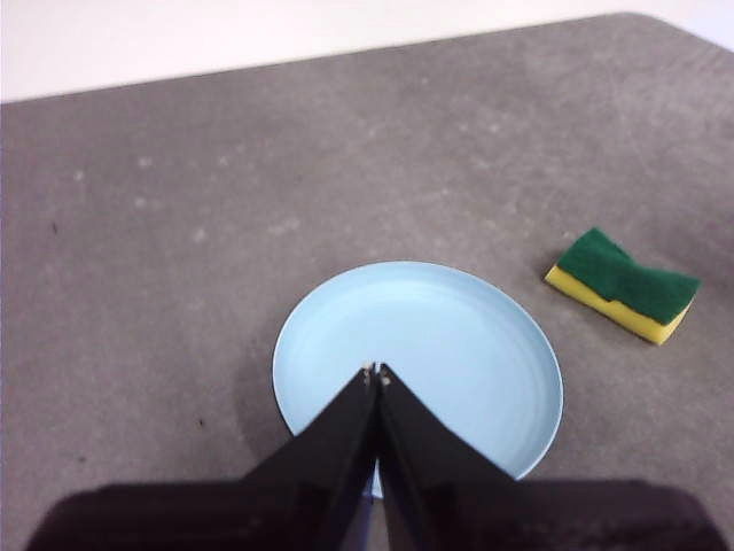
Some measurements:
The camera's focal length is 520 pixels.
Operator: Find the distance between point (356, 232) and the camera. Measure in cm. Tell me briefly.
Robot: About 50.7 centimeters.
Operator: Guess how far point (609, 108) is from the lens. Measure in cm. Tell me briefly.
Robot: Maybe 72.6 centimeters.
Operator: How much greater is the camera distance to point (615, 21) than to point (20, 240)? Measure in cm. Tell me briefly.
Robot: 51.8 centimeters more distance.
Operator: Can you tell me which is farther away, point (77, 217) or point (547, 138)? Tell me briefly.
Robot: Point (547, 138), I'd say.
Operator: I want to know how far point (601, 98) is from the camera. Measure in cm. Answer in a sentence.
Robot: It's about 74.8 centimeters away.
